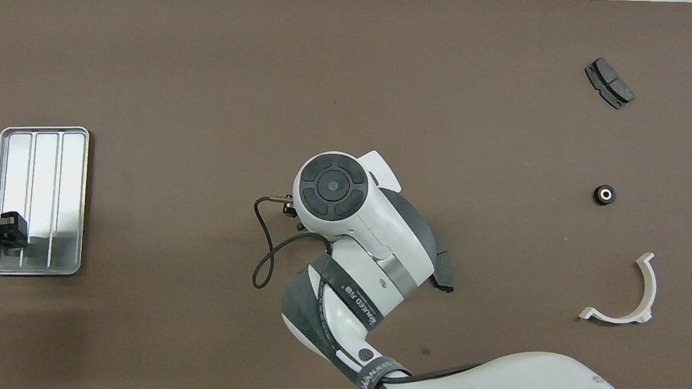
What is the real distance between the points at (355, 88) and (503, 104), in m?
0.252
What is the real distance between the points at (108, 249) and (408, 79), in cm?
56.8
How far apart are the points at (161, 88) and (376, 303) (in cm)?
56.5
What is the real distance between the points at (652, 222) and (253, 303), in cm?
66.8
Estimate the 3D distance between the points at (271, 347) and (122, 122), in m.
0.447
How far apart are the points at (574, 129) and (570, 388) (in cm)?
60.6
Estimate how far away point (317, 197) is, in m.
0.528
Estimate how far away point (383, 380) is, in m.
0.481
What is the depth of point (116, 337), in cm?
84.7
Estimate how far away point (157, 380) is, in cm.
84.4
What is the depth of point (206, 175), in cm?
88.5
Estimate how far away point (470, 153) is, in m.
0.893
